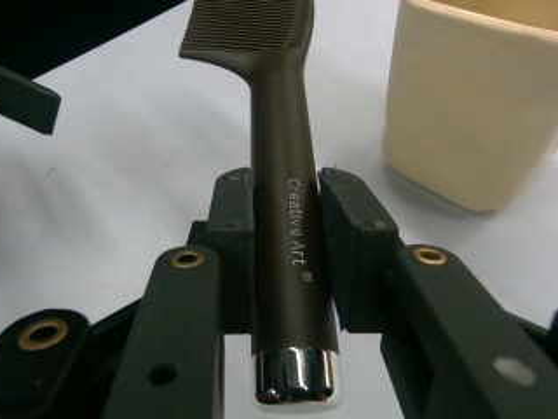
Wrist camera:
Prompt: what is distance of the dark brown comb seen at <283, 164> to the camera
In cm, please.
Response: 9.4 cm

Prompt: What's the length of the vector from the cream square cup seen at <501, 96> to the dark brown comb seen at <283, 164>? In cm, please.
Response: 12.3 cm

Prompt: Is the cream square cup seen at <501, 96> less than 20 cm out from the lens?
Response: Yes

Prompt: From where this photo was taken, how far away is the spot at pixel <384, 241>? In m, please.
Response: 0.075 m

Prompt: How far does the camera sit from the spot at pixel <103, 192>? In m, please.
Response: 0.274 m

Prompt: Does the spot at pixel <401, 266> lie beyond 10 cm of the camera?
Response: No

